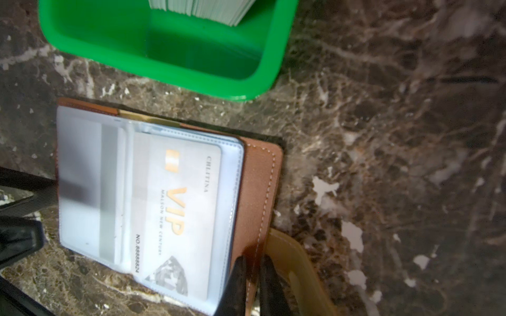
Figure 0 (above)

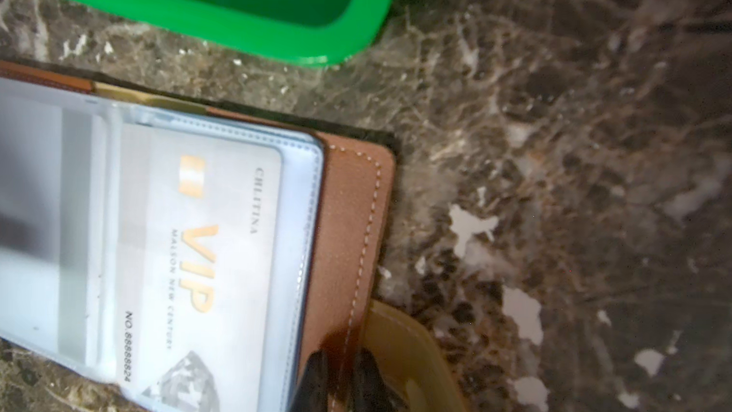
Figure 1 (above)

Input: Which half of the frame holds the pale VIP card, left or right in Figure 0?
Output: left
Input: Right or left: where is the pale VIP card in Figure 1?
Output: left
